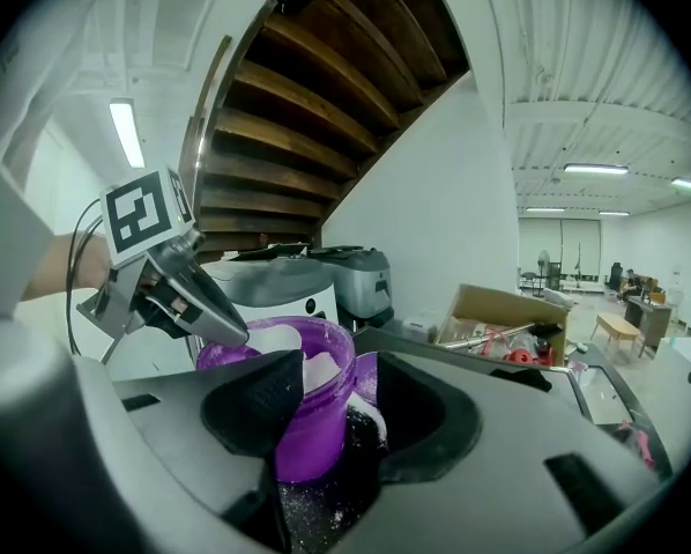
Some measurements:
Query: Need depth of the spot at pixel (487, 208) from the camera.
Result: Maybe 91.9 centimeters.
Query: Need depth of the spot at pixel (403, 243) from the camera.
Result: Maybe 131.5 centimeters.
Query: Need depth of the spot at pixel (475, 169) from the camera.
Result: Maybe 89.8 centimeters.
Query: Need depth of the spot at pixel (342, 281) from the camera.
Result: Maybe 107.9 centimeters.
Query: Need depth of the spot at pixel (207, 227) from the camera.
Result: Maybe 114.5 centimeters.
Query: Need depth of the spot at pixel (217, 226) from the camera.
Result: Maybe 121.0 centimeters.
